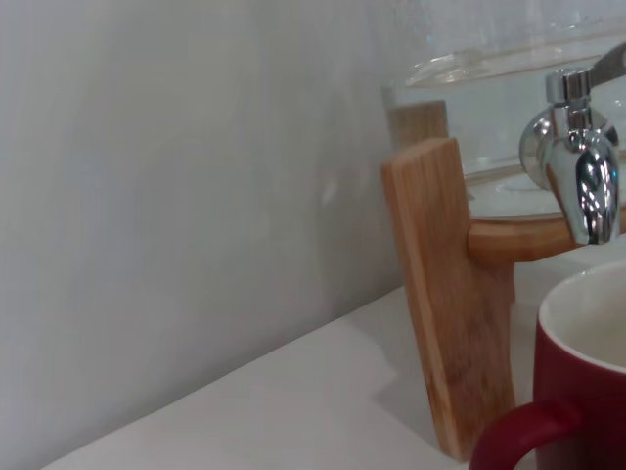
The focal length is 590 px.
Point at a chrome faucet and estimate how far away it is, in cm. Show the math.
Pixel: (579, 177)
Edges: (520, 140), (617, 145)
Size in the image = √((617 − 520)² + (145 − 140)²) = 97 px
True size ≈ 3.4 cm
Distance from the camera = focal length × true size / size in the image = 590 × 3.4 / 97 = 20.7 cm
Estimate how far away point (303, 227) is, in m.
0.41
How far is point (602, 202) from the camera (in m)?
0.19
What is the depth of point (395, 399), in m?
0.32
